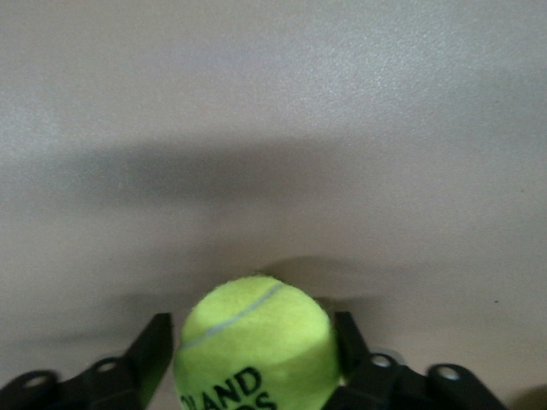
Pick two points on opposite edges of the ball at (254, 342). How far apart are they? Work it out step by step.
Physical span ≈ 5.9 cm
Endpoints: (181, 342), (335, 342)
Apparent span = 335 − 181 = 154 px
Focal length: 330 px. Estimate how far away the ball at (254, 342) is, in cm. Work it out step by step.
Depth = focal length × physical span / apparent span = 330 × 5.9 / 154 = 12.6 cm
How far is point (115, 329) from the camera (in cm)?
17.5
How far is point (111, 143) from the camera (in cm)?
15.0
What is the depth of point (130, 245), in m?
0.163
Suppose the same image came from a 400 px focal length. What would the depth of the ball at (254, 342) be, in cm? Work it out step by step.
Depth = focal length × physical span / apparent span = 400 × 5.9 / 154 = 15.3 cm
